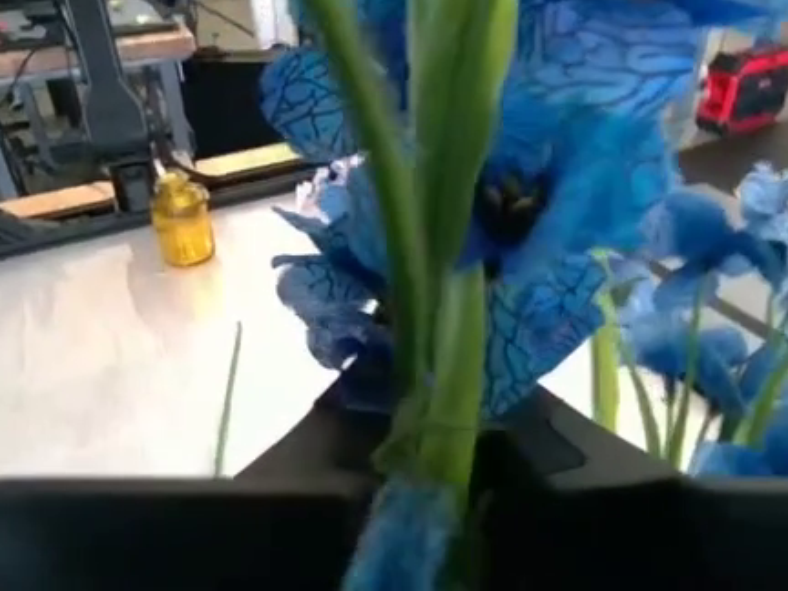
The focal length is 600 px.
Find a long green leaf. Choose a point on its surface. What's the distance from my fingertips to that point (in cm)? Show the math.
Where the fingertips would meet: at (412, 360), depth ≈ 10.9 cm
Long green leaf: at (460, 325), depth ≈ 7.4 cm
Ahead = object depth - fingertip depth = 7.4 - 10.9 = -3.5 cm
Right of the fingertips ≈ 0.3 cm
Down from the fingertips ≈ -1.0 cm
Total distance = sqrt(ahead^2 + right^2 + down^2) = sqrt((-3.5)^2 + 0.3^2 + (-1.0)^2) = 3.7 cm
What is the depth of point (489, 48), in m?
0.069
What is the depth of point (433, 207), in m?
0.073
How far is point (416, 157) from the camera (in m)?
0.073
